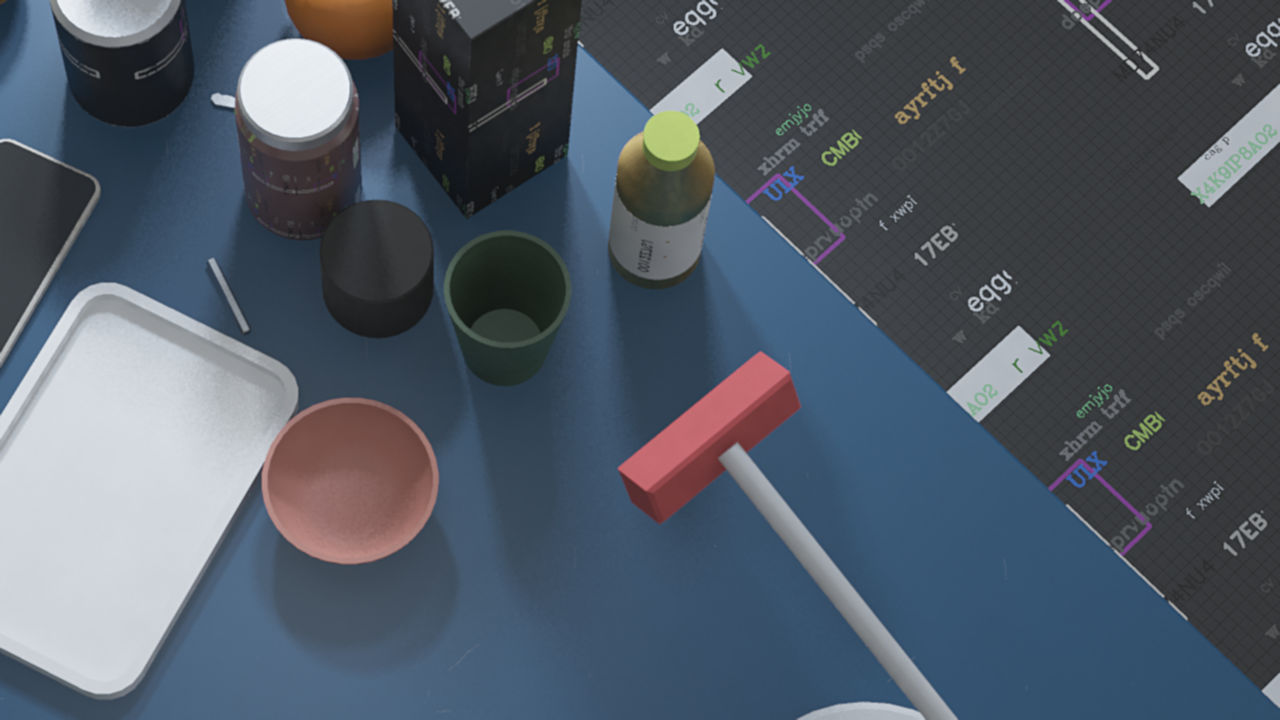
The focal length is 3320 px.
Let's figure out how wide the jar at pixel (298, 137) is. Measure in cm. 7
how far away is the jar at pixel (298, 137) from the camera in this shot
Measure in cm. 179
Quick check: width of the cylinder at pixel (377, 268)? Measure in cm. 6
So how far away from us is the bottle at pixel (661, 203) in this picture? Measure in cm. 181
